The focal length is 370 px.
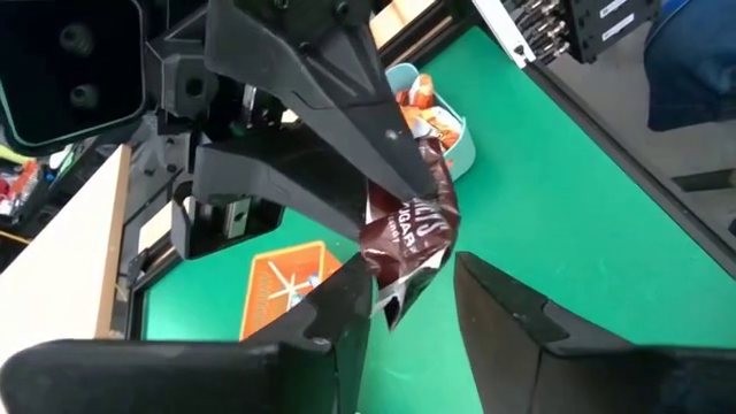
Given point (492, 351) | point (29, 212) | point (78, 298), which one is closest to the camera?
point (492, 351)

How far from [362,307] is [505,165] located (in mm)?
330

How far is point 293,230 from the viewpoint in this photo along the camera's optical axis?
522mm

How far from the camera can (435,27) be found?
1.660 ft

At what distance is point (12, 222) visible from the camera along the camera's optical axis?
1.805 metres

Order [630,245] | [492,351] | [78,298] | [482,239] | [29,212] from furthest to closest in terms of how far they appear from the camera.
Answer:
[29,212], [78,298], [482,239], [630,245], [492,351]

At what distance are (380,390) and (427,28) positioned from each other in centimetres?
45.7

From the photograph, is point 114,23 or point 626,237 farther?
point 626,237

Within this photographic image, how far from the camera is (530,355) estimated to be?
65 millimetres

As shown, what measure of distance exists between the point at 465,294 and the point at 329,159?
0.244ft

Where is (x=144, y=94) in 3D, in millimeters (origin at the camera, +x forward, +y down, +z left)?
(142, -45, 87)

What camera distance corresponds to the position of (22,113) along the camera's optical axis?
111 millimetres

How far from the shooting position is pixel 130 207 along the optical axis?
911 mm

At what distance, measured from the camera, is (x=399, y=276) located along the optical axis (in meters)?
0.095

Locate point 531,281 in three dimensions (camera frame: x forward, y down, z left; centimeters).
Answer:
(32.1, 6.1, -13.9)

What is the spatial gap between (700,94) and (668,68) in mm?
57

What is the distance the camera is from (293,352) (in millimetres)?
45

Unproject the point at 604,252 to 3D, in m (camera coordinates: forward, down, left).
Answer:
(0.298, 0.034, -0.188)

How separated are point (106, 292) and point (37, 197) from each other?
1.482 m

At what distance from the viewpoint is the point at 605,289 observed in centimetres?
28.8

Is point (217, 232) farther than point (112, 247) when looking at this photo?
No

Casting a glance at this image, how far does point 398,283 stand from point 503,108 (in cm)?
36.2
